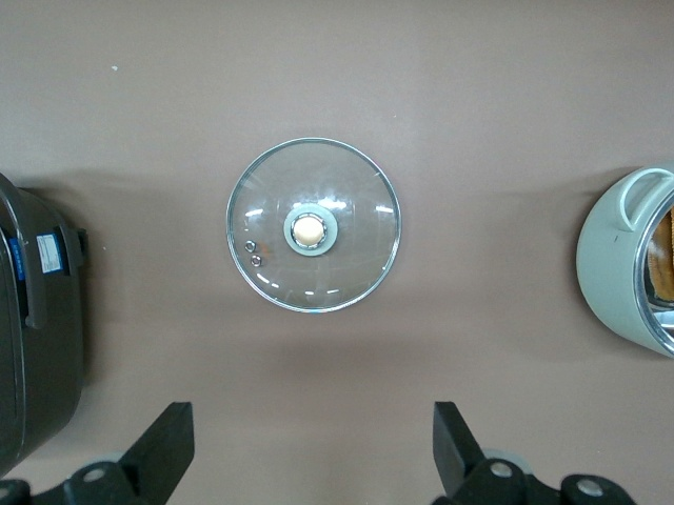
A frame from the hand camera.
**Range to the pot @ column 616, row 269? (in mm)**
468 millimeters, roughly.

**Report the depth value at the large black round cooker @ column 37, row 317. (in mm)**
I'd estimate 456 millimeters.

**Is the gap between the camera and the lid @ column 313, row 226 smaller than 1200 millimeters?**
yes

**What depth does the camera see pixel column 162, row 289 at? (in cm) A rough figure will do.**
58 centimeters or so.

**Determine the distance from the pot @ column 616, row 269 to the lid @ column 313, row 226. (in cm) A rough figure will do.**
Straight line: 36 centimeters.

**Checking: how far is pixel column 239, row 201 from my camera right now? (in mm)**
560 millimeters or so.

